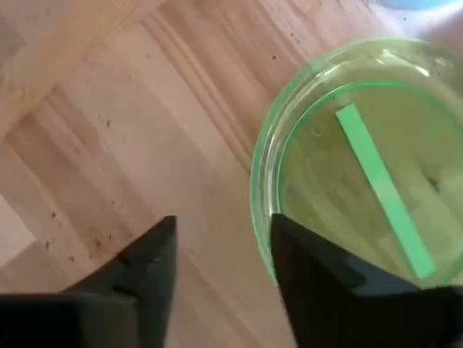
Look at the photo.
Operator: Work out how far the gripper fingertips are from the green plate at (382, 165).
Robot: 11.6 cm
